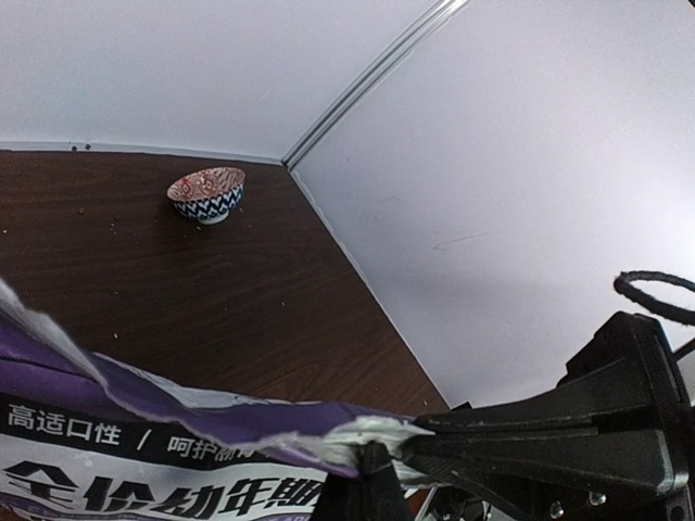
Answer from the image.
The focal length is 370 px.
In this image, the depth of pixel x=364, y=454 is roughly 0.085 m.
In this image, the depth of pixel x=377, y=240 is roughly 0.802 m.
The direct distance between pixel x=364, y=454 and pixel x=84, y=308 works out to 0.366 m.
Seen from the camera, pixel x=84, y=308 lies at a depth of 0.310 m.
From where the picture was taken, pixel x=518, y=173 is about 0.642 m away.
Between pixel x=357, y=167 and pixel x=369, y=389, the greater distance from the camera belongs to pixel x=357, y=167.
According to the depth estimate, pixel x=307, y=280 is 0.631 m from the camera.
